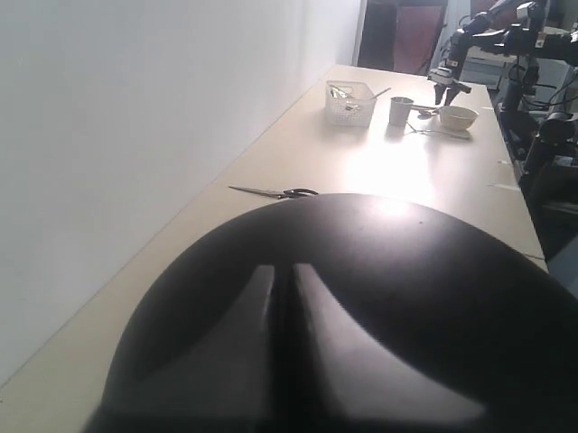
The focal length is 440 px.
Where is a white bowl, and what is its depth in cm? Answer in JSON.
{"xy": [454, 117], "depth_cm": 123.3}
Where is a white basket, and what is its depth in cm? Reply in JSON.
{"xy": [348, 112], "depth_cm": 123.2}
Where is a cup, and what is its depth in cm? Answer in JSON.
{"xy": [402, 104], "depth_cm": 123.2}
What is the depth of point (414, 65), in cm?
284.2
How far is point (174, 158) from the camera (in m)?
0.74
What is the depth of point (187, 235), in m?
0.75
